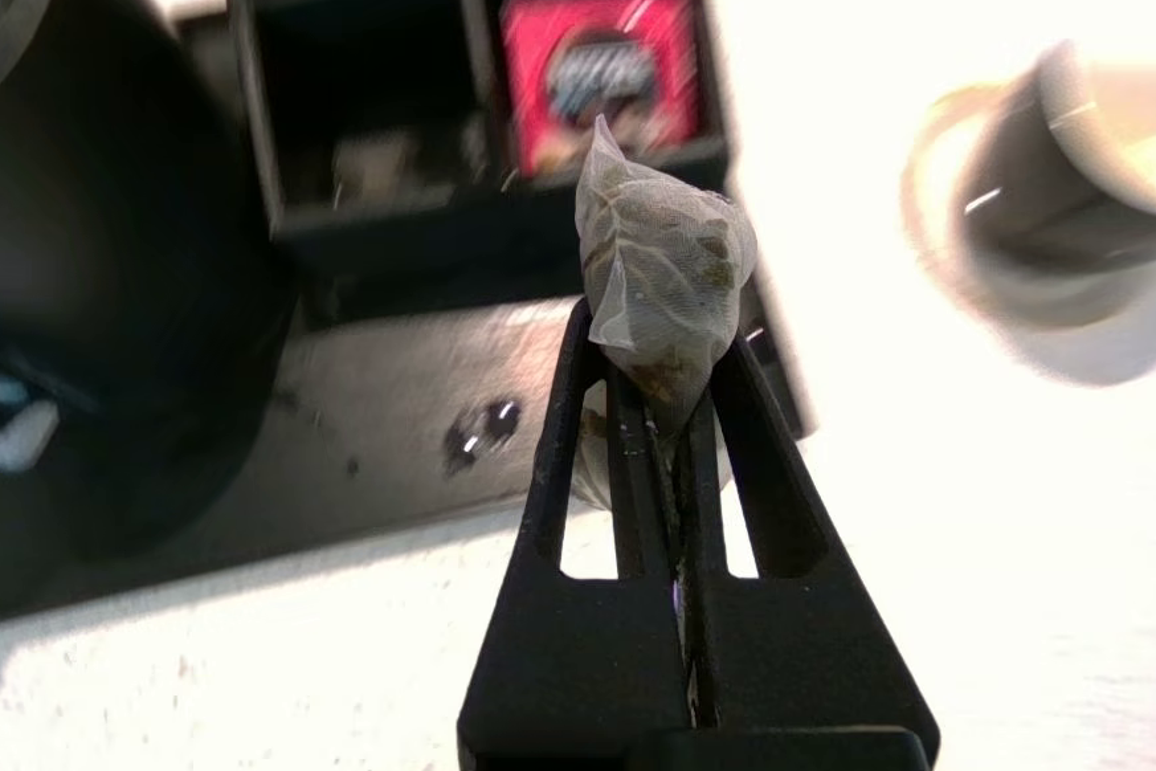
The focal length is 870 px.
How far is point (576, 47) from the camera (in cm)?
32.8
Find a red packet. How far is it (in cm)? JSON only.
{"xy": [601, 52], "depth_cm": 32.8}
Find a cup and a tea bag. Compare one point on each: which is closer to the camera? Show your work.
Cup: pixel (1136, 155), depth ≈ 29.4 cm
Tea bag: pixel (665, 235), depth ≈ 11.4 cm
Compare the depths: 11.4 < 29.4
Closer: tea bag
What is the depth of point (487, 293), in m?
0.36
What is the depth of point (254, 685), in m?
0.32
